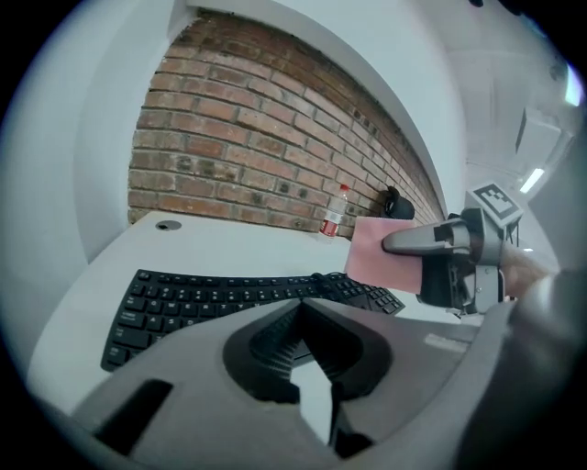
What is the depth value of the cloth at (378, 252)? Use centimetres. Depth: 16.7 centimetres.
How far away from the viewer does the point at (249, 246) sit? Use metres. Estimated at 0.328 metres.
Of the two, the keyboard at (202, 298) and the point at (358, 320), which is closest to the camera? The point at (358, 320) sits closer.
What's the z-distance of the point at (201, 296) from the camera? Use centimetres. 13.0 centimetres or so.
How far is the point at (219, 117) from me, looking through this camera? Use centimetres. The point at (219, 117) sits about 29.6 centimetres away.
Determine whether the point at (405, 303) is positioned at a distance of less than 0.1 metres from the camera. No.
